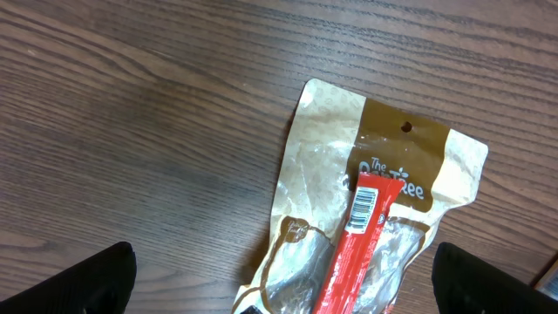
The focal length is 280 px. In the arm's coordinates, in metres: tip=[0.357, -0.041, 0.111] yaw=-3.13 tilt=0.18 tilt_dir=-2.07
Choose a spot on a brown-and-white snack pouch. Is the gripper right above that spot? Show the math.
Brown-and-white snack pouch: at (353, 135)
Going straight down, the gripper lands at: (265, 155)
Gap right in the image ≈ 0.061 m
Gap up in the image ≈ 0.017 m
Image right, in the arm's axes = (cos(yaw), sin(yaw)) = (cos(-3.13), sin(-3.13)) = (-1.000, -0.012)
Image up, in the arm's axes = (-sin(yaw), cos(yaw)) = (0.012, -1.000)
Move = gap right * image right + gap up * image up = 0.061 * (-1.000, -0.012) + 0.017 * (0.012, -1.000) = (-0.061, -0.018) m
Target = tip + move = (0.357, -0.041) + (-0.061, -0.018) = (0.296, -0.059) m
Length of the move = sqrt((-0.061)^2 + (-0.018)^2) = 0.064 m
Lined up (within 0.02 m)? 0.064 >= 0.02, so no
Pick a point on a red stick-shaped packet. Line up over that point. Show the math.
Red stick-shaped packet: at (378, 188)
Going straight down, the gripper lands at: (265, 155)
Gap right in the image ≈ 0.075 m
Gap up in the image ≈ -0.015 m
Image right, in the arm's axes = (cos(yaw), sin(yaw)) = (cos(-3.13), sin(-3.13)) = (-1.000, -0.012)
Image up, in the arm's axes = (-sin(yaw), cos(yaw)) = (0.012, -1.000)
Move = gap right * image right + gap up * image up = 0.075 * (-1.000, -0.012) + (-0.015) * (0.012, -1.000) = (-0.075, 0.014) m
Target = tip + move = (0.357, -0.041) + (-0.075, 0.014) = (0.282, -0.027) m
Length of the move = sqrt((-0.075)^2 + 0.014^2) = 0.076 m
Already lined up (within 0.02 m)? 0.076 >= 0.02, so no
